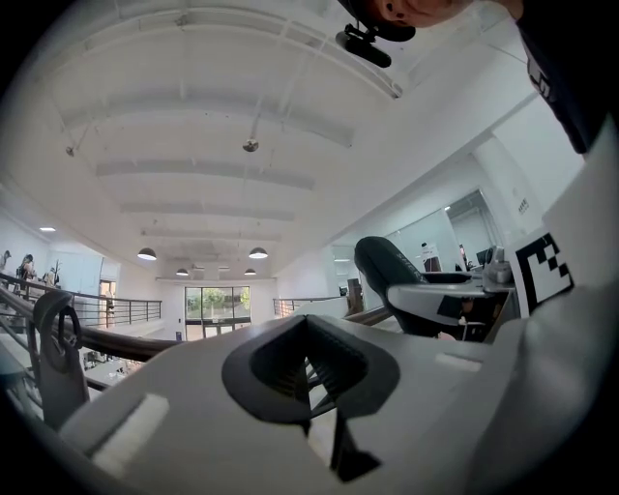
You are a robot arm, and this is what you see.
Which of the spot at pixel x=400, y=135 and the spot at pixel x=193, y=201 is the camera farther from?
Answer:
The spot at pixel x=193, y=201
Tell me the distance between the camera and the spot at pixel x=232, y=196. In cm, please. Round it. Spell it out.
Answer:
Three hundred seventy centimetres
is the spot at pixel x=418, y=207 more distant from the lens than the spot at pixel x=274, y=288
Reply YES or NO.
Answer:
NO
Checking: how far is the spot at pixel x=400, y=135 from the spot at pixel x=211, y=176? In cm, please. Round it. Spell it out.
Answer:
Three hundred seventy-seven centimetres
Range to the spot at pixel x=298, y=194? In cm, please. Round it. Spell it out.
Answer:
Four hundred five centimetres
